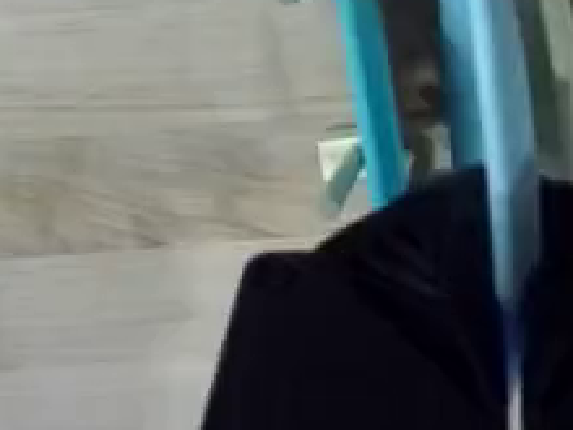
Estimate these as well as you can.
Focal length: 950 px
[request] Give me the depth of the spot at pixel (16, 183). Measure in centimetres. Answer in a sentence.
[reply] From the lens, the spot at pixel (16, 183) is about 38.5 centimetres away.
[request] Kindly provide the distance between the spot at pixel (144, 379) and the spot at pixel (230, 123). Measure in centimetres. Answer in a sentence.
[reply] Going straight from the spot at pixel (144, 379) to the spot at pixel (230, 123) covers 11.2 centimetres.
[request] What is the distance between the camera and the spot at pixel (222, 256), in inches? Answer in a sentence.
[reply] In this image, the depth of the spot at pixel (222, 256) is roughly 14.9 inches.
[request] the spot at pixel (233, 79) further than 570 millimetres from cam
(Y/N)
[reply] N
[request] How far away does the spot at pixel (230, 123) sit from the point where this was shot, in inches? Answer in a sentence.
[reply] The spot at pixel (230, 123) sits 14.2 inches from the camera.
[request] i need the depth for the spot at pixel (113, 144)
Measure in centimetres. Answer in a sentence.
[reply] The spot at pixel (113, 144) lies at roughly 37.2 centimetres from the camera.
